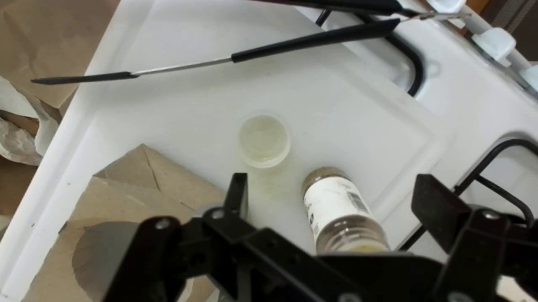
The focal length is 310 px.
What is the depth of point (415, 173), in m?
0.273
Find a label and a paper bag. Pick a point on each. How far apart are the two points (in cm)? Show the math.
Label: pixel (333, 200), depth ~ 21.4 cm
Paper bag: pixel (144, 188), depth ~ 21.7 cm
Difference in the image plane ~ 13.2 cm
Depth difference = 21.7 - 21.4 = 0.3 cm
Total distance = sqrt(difference in the image plane**2 + depth difference**2) = sqrt(13.2**2 + 0.3**2) = 13.2 cm
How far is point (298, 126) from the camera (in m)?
0.259
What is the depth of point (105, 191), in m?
0.191
